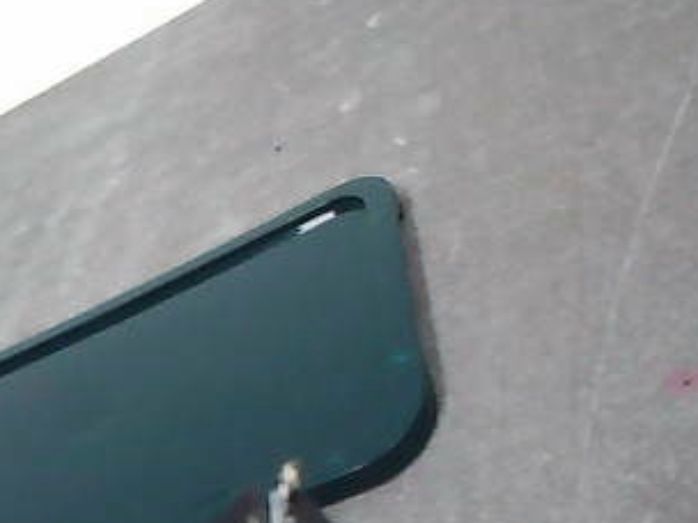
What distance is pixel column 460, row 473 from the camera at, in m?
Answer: 0.286
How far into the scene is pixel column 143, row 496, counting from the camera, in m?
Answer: 0.335
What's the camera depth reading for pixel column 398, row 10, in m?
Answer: 0.558
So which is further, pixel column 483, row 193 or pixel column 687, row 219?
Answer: pixel column 483, row 193
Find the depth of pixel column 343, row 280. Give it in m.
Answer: 0.375
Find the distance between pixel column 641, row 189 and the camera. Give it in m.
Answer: 0.343
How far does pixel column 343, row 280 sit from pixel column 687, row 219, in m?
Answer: 0.118
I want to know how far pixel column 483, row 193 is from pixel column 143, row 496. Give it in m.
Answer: 0.163
